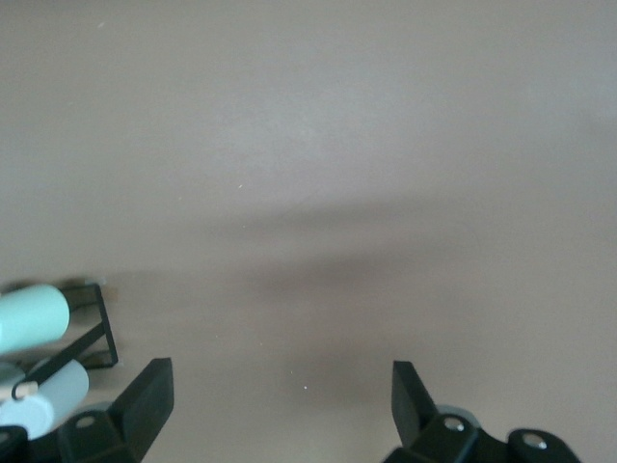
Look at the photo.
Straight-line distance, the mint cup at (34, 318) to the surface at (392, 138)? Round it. 50 cm
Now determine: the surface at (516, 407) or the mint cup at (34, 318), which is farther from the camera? the surface at (516, 407)
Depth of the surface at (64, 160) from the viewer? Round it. 52 cm
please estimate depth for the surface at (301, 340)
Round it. 57 cm
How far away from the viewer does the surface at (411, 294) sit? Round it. 56 cm
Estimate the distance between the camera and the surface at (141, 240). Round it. 54 cm
